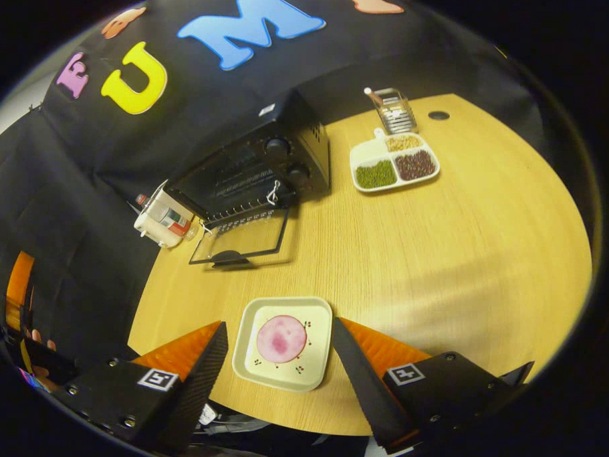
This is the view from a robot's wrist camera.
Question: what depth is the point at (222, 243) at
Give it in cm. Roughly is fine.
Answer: 40

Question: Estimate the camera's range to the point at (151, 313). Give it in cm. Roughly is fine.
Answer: 46

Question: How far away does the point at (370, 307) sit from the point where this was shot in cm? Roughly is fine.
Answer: 23

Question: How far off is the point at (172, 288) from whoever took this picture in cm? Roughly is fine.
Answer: 49

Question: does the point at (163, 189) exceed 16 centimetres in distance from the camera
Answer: yes

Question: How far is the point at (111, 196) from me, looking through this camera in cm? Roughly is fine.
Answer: 76

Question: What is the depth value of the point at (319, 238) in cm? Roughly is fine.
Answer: 35

